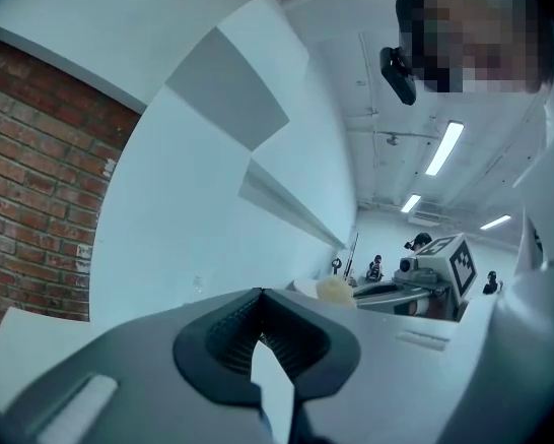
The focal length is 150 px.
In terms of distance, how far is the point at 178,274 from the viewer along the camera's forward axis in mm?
411

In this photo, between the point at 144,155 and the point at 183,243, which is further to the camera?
the point at 183,243

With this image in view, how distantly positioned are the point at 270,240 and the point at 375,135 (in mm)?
1430

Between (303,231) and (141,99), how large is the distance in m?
1.46

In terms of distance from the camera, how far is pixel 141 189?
0.29 metres

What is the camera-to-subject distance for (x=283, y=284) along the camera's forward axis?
1413 mm

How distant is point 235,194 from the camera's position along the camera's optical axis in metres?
0.54

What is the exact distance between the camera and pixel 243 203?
818 mm

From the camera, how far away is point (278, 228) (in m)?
1.14

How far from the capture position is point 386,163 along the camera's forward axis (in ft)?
5.24

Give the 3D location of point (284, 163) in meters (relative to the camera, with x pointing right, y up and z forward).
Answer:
(0.043, 0.310, 0.778)

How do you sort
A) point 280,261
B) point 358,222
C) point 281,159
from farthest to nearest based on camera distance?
point 358,222, point 280,261, point 281,159

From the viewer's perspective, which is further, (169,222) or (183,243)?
(183,243)

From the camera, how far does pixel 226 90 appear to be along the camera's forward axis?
1.168 ft

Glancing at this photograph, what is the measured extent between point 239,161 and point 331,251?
91.25 inches

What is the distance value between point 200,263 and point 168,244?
13.3 centimetres

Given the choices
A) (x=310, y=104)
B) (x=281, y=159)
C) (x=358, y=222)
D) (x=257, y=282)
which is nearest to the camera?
(x=281, y=159)

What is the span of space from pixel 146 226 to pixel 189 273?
0.690ft

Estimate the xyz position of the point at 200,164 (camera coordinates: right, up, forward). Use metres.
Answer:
(-0.228, 0.176, 0.409)

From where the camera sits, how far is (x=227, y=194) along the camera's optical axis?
512 mm

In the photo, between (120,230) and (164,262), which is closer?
(120,230)

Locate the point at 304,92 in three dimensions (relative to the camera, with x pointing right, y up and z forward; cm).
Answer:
(18.7, 77.8, 76.5)

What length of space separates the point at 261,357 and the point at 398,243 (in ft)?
12.23
